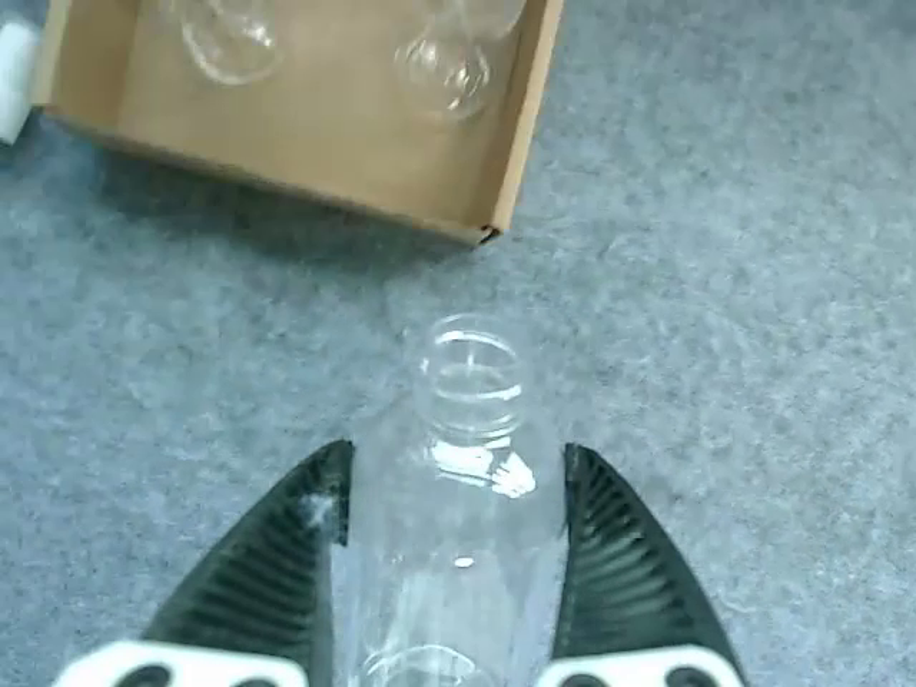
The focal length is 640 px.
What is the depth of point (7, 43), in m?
0.22
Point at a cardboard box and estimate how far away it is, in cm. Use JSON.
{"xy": [325, 129], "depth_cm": 24.8}
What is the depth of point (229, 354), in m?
0.25
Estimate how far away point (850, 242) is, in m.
0.28
